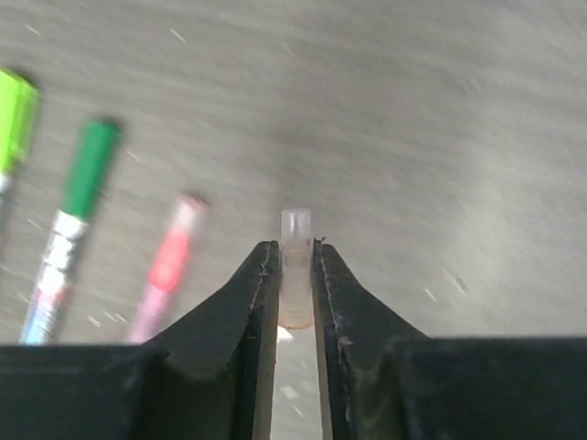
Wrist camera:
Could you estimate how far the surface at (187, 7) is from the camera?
It's roughly 203 millimetres from the lens.
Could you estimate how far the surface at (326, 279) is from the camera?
It's roughly 112 millimetres from the lens.
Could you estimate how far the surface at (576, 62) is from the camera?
It's roughly 192 millimetres from the lens.
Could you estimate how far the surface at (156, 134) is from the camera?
It's roughly 216 millimetres from the lens.
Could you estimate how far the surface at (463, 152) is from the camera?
It's roughly 205 millimetres from the lens.
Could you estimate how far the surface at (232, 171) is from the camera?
It's roughly 216 millimetres from the lens.
